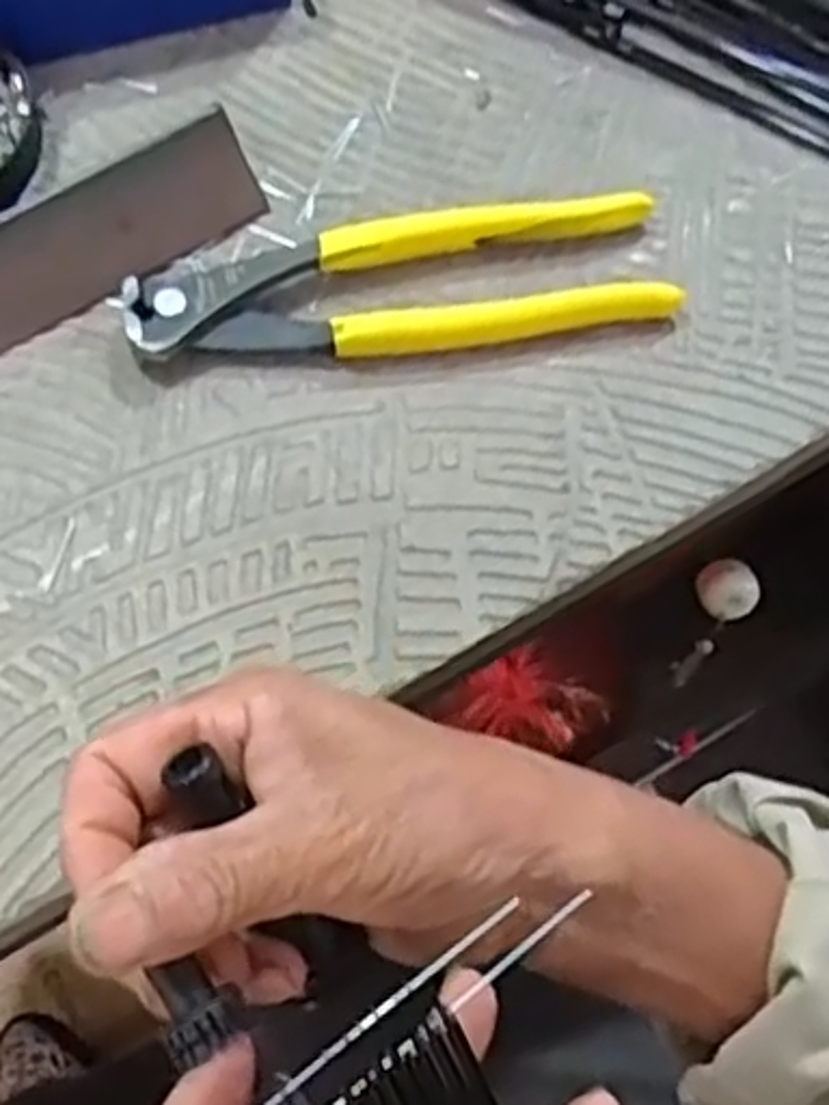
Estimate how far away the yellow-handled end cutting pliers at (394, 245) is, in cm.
37.3
